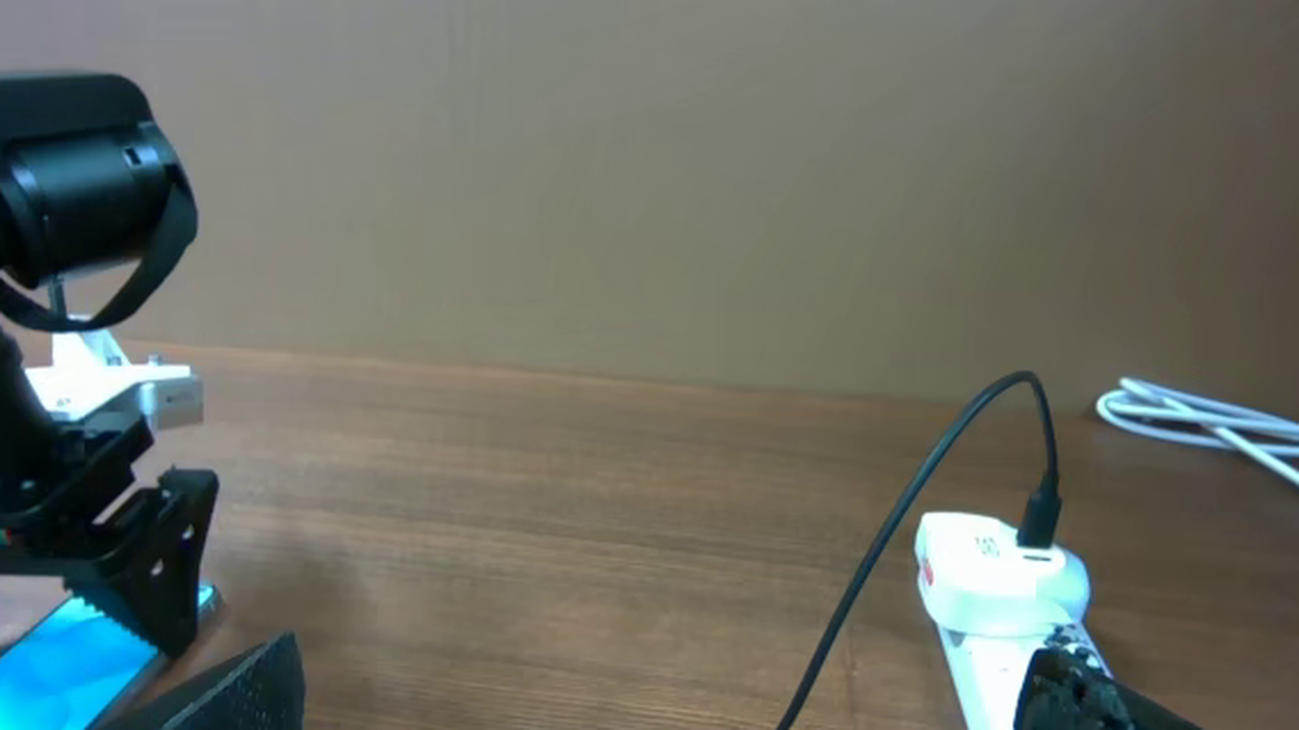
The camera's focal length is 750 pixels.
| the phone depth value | 31.8cm |
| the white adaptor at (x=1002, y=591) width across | 5.1cm |
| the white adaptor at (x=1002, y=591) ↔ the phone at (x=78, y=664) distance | 40.4cm |
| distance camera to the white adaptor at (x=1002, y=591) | 32.4cm |
